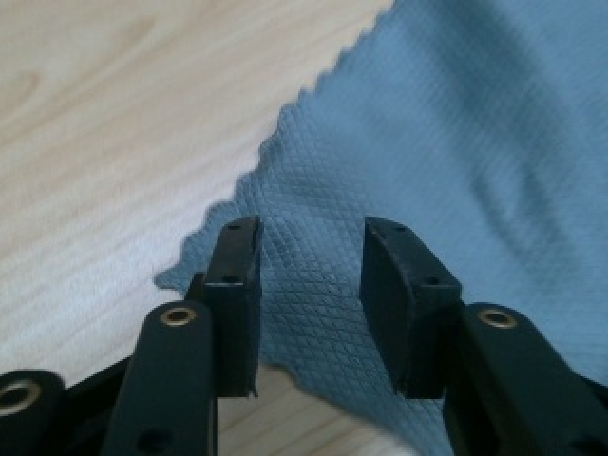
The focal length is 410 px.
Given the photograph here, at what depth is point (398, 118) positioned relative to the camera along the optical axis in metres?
0.15

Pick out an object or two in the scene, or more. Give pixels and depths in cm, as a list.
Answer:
- cloth (475, 143): 14.6 cm

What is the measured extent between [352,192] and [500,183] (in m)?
0.06

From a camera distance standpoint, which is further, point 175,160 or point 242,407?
point 175,160

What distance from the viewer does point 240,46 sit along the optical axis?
6.37 inches

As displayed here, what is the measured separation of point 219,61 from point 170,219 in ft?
0.22

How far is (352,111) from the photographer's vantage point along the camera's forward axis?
14.5cm

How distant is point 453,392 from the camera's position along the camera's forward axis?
0.07 meters

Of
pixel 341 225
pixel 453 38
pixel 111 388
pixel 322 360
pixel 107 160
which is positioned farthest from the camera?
pixel 453 38

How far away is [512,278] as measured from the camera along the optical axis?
116 millimetres

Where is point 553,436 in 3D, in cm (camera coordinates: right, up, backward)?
(2.8, -2.4, -4.9)

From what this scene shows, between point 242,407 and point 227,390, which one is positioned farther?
point 242,407

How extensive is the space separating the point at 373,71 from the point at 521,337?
118mm

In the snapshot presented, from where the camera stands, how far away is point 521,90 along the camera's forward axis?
15.3cm

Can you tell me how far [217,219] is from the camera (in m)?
0.13

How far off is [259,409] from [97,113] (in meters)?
0.12

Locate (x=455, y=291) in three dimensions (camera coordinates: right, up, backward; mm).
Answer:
(26, -11, -74)

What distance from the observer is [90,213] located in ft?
0.44
